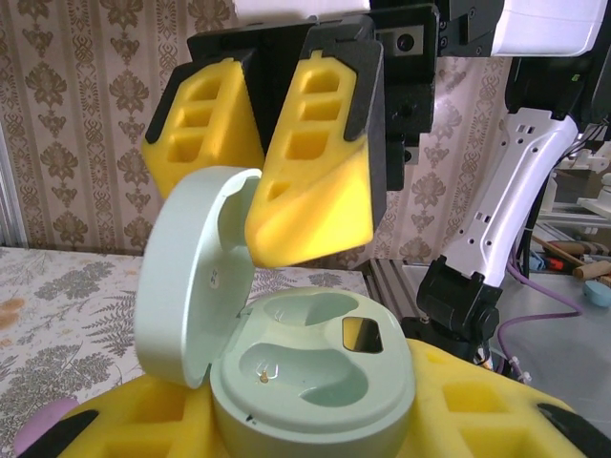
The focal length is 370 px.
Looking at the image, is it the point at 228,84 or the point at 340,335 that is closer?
the point at 340,335

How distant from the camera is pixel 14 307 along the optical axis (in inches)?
20.99

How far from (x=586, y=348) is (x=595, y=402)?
12.1cm

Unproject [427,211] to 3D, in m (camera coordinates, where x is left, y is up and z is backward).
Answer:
(-0.237, 0.037, -0.743)

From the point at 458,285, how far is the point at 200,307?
40.4 centimetres

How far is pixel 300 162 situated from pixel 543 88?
16.12 inches

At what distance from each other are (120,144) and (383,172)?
687 mm

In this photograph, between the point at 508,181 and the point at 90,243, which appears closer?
the point at 508,181

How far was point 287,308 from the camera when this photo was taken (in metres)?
0.09

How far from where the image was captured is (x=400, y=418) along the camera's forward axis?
0.06m

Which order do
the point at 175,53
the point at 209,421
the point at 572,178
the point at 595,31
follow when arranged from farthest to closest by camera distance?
the point at 572,178 > the point at 175,53 > the point at 595,31 > the point at 209,421

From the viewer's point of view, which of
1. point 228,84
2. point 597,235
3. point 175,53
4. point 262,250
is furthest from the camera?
point 597,235

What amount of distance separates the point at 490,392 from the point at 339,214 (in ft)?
0.16

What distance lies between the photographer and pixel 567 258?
79.4 centimetres

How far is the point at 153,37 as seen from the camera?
24.27 inches

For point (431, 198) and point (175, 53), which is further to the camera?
point (431, 198)

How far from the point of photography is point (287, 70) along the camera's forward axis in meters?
0.14

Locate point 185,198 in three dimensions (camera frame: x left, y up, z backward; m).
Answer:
(0.019, 0.005, -0.058)

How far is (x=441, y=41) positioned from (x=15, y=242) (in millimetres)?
849

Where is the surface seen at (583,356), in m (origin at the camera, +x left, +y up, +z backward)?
(-0.404, -0.186, -0.540)

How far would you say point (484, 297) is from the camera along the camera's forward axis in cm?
40.6

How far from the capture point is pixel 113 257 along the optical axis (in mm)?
692

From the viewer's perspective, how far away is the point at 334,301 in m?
0.09
